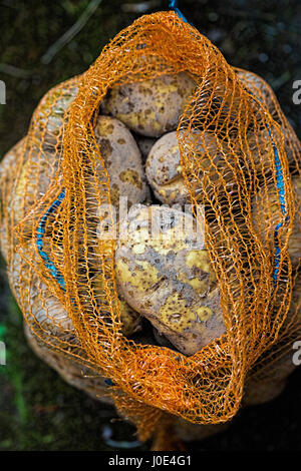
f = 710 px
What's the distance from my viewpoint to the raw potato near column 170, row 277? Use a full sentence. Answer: The estimated depth of the raw potato near column 170, row 277 from the camera is 0.440 meters.
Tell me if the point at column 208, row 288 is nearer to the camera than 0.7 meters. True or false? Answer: True
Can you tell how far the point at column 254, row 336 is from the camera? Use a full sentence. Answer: The depth of the point at column 254, row 336 is 0.444 meters.
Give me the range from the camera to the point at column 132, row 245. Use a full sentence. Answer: The distance from the camera to the point at column 132, row 245 is 0.443 meters.
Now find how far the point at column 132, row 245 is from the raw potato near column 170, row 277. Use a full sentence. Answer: Measured in 3D, the distance from the raw potato near column 170, row 277 to the point at column 132, row 245 is 0.030 meters.
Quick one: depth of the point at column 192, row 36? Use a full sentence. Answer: The distance between the camera and the point at column 192, row 36 comes out to 0.458 meters.
